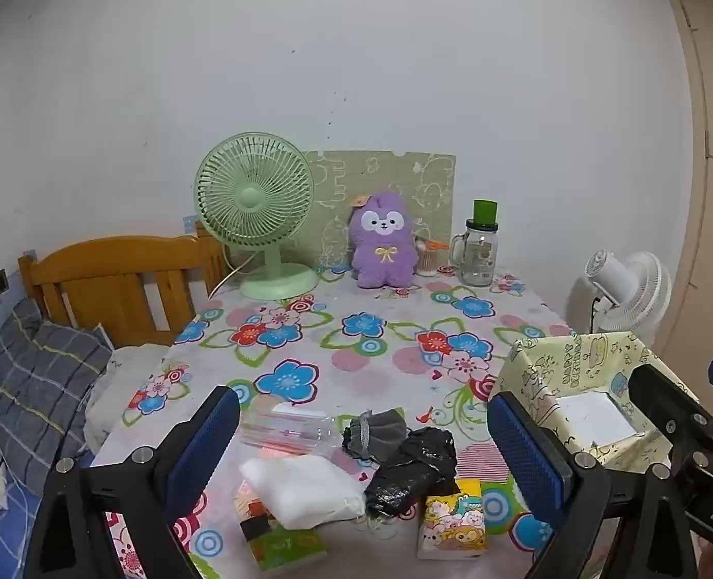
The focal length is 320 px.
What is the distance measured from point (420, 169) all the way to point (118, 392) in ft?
2.661

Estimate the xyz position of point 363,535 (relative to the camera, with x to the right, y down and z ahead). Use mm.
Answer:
(5, 202, 203)

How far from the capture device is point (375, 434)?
0.892 ft

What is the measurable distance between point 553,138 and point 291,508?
94.2 cm

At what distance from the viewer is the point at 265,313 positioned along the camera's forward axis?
0.566 meters

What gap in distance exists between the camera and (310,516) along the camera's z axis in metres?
0.176

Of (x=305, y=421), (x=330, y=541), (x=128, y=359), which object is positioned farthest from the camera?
(x=128, y=359)

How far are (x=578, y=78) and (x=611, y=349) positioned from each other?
810 millimetres

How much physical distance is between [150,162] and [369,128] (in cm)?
57.3

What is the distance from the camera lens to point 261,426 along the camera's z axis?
282 mm

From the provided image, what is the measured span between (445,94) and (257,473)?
2.614ft

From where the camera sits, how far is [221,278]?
0.753m

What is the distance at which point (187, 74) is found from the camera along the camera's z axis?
572 millimetres

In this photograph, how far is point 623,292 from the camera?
636 millimetres

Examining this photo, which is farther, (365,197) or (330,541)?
(365,197)

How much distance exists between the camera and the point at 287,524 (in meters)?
0.166

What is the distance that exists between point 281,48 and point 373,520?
869 millimetres

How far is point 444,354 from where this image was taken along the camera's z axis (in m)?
0.436

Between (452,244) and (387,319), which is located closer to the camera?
(387,319)

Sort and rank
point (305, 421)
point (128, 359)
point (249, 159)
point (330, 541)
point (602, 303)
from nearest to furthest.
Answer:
point (330, 541), point (305, 421), point (249, 159), point (128, 359), point (602, 303)

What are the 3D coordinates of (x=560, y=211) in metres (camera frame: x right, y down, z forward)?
(0.579, -0.228, 0.745)

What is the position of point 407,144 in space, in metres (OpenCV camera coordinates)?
(0.119, -0.342, 0.683)

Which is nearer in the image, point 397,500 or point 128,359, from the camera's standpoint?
point 397,500
